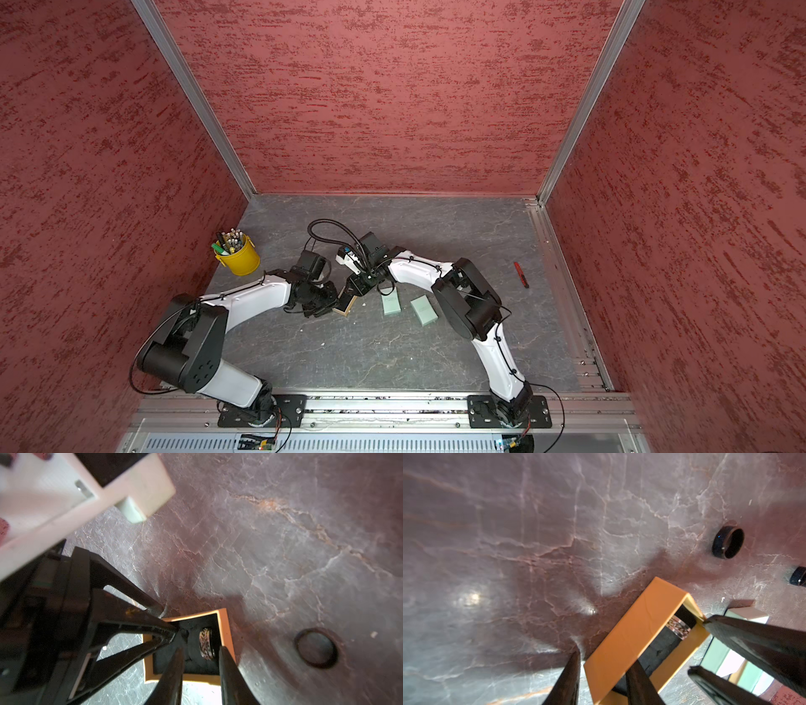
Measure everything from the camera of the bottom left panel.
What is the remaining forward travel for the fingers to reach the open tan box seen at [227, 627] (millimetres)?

21

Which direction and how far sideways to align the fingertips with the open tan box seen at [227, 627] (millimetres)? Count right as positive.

22

